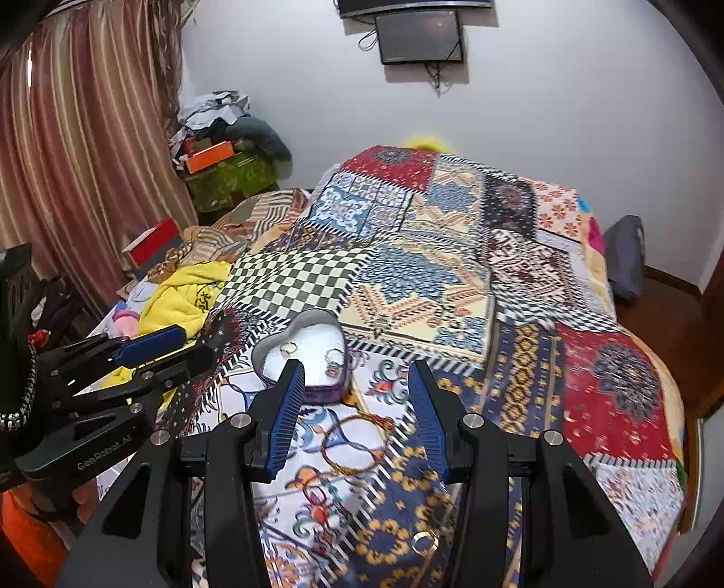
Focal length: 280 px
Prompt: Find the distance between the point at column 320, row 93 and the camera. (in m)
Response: Looks like 1.24 m.

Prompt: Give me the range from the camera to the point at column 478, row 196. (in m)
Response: It's 0.59 m away.

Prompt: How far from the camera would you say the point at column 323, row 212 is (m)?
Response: About 0.60 m from the camera.

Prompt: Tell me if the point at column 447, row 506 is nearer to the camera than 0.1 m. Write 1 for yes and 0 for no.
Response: 0

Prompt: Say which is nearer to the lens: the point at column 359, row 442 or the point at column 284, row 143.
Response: The nearer one is the point at column 359, row 442.

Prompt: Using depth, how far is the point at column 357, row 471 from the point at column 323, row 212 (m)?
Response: ~0.52 m

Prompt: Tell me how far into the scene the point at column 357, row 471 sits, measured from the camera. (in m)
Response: Roughly 0.20 m.

